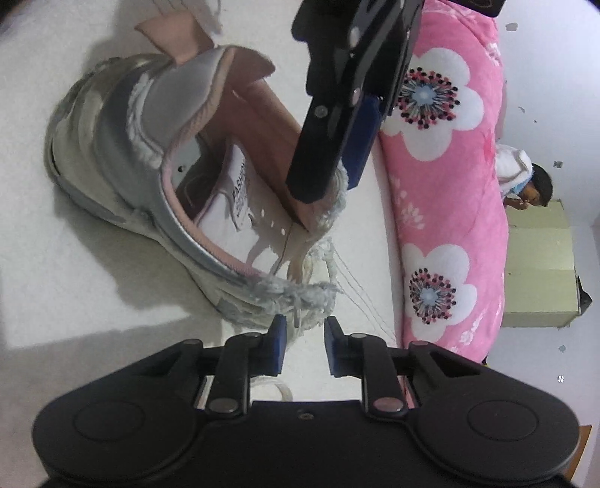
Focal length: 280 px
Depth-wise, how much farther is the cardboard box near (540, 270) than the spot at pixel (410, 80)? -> ~114.8cm
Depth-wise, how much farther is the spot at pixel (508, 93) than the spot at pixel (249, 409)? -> ~119.6cm
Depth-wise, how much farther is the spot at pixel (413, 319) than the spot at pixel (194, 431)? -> ~55.3cm
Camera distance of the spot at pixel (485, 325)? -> ~59.8cm
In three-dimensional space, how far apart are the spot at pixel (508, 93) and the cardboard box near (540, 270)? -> ~132.2cm
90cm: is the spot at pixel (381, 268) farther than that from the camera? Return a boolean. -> false
